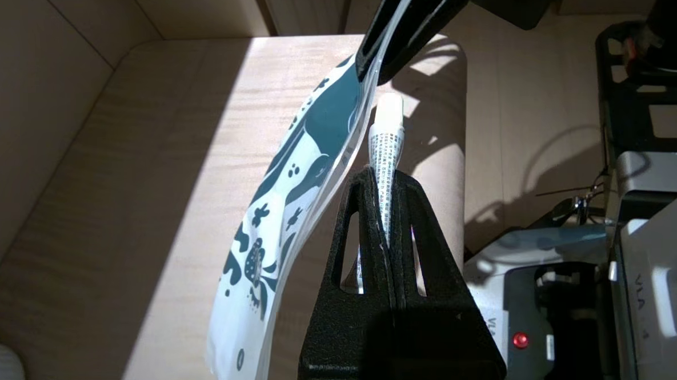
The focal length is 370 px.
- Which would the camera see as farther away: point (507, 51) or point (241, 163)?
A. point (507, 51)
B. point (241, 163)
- A. point (507, 51)
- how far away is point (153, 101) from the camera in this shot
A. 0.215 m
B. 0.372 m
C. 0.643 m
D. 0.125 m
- B. 0.372 m
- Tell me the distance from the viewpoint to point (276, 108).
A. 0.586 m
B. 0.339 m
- B. 0.339 m
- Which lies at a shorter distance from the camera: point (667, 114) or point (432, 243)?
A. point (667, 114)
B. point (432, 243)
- B. point (432, 243)
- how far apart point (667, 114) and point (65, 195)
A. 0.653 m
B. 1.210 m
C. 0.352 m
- A. 0.653 m
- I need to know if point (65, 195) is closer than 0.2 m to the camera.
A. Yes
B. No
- B. No
